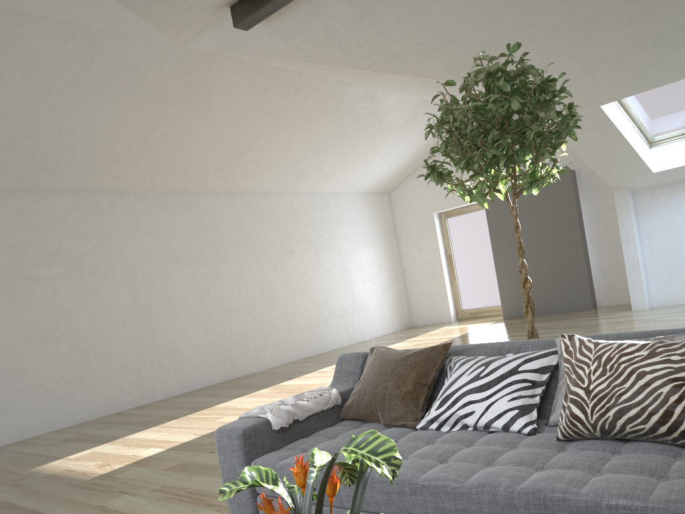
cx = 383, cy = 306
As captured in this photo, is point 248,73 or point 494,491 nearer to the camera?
point 494,491

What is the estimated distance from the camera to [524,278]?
292 centimetres

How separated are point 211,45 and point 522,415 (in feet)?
17.2

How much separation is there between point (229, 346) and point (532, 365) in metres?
7.07

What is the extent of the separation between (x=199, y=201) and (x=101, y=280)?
1.90m

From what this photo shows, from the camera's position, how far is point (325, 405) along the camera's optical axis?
9.19 feet

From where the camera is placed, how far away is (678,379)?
175cm

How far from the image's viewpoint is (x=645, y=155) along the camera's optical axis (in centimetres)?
758

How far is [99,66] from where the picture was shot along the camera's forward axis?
5.68m

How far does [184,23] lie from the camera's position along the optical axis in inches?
202

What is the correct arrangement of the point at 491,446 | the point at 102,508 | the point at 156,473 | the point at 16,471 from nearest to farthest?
1. the point at 491,446
2. the point at 102,508
3. the point at 156,473
4. the point at 16,471

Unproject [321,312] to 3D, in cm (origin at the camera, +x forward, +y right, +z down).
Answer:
(1026, -107, 11)

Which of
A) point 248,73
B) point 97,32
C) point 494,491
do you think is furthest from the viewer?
point 248,73

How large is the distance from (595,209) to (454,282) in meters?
3.08

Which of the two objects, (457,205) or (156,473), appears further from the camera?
(457,205)

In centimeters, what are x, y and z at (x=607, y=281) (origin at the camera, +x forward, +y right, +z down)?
(957, 361, -40)

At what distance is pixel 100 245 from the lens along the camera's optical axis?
293 inches

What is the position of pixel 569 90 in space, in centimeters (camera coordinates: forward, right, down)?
(618, 194, -225)

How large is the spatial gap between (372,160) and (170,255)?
155 inches

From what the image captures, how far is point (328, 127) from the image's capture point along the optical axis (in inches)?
340

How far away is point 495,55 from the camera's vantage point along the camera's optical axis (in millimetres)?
5729

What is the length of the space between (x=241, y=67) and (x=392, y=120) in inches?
127

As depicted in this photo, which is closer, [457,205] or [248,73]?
[248,73]
